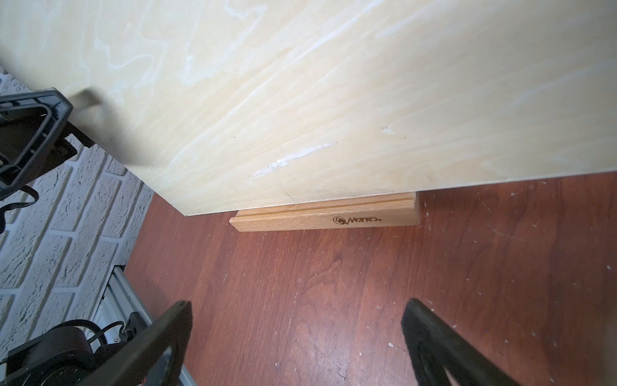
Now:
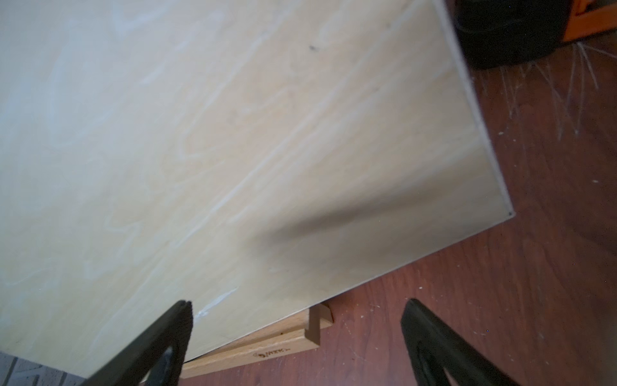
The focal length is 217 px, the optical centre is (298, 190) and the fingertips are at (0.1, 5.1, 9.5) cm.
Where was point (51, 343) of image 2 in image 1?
[138, 149]
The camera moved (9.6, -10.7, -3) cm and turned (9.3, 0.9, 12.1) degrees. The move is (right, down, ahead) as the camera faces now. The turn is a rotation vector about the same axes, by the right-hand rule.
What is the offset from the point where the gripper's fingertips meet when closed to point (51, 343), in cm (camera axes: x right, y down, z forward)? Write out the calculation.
Same point in image 1: (138, 149)
Lens distortion: small, but non-square pixels can throw off triangulation
Depth ≈ 19.5 cm
Right of the camera ≈ -22.3 cm
Down from the camera ≈ 13.0 cm
Offset = (right, down, depth) - fingertips = (-22.3, 13.0, 19.5) - (0.1, 5.1, 9.5) = (-22.4, 7.9, 10.0) cm
Would the fingertips close on that exact spot? no
